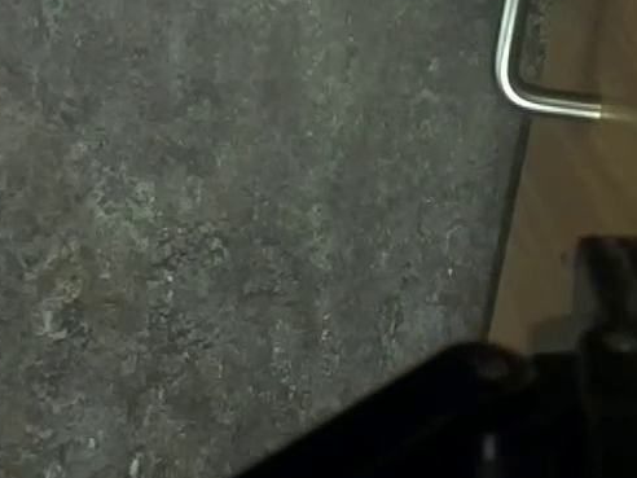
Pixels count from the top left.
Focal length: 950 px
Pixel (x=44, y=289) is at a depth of 119.8 cm.
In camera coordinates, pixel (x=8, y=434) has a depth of 129.2 cm.
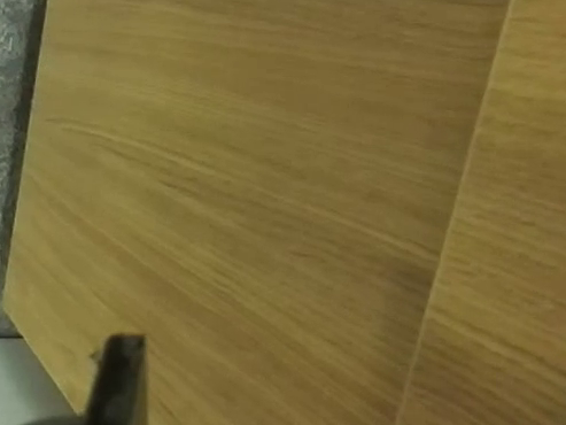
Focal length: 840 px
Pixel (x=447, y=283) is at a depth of 23.8 cm.
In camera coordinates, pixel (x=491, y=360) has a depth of 22.0 cm.
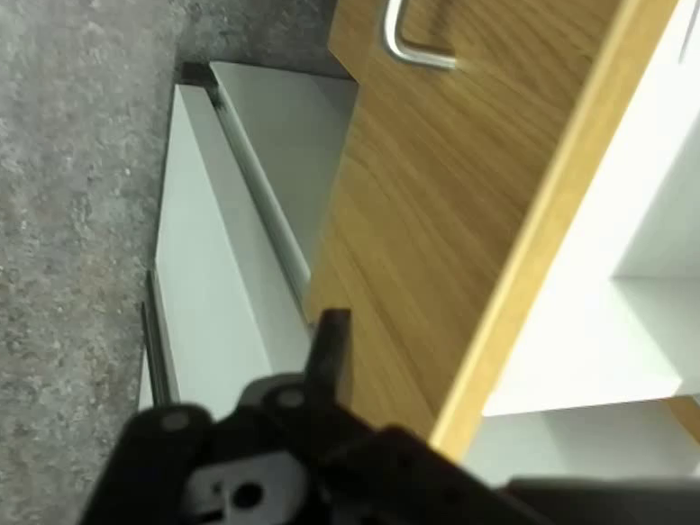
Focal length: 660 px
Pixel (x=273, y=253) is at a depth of 57.4 cm.
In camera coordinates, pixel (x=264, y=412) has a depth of 11.4 cm.
